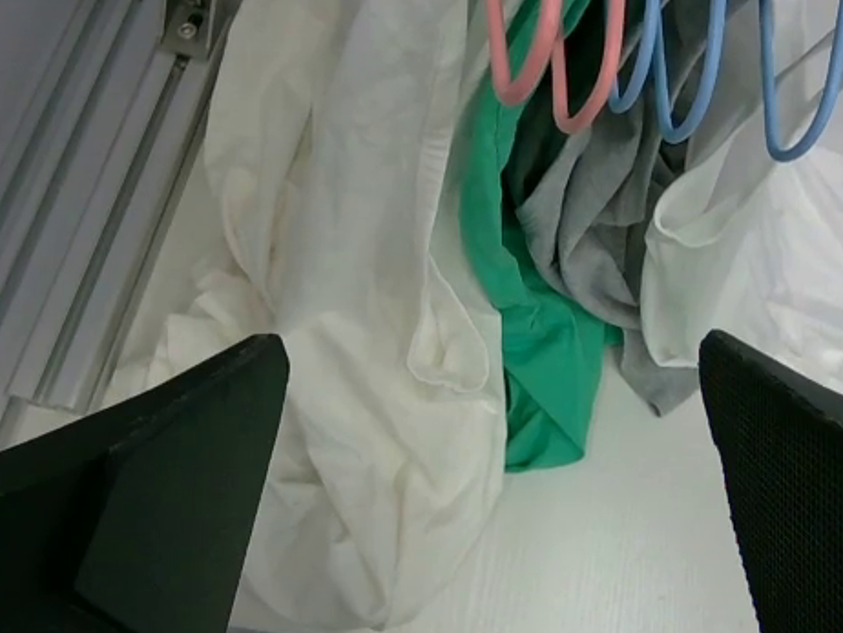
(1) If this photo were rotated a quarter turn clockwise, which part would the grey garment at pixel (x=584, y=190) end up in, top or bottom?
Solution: bottom
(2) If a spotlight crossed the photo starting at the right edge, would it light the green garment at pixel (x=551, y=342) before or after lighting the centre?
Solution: before
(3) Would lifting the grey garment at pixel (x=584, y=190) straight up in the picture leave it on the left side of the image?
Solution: no
